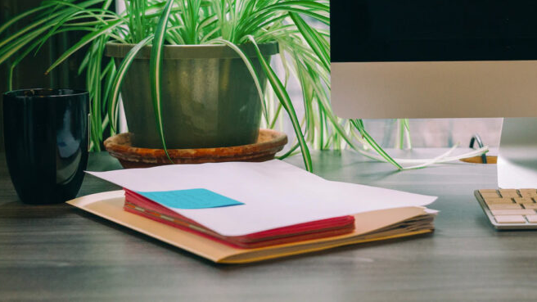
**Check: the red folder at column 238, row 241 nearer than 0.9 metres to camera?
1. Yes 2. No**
1

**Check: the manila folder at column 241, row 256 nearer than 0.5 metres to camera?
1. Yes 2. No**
2

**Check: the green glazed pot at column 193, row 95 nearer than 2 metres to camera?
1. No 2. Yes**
2

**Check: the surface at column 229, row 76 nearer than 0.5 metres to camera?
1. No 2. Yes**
1

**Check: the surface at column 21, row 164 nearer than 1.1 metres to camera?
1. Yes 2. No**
1

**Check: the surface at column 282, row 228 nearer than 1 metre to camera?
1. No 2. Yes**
2

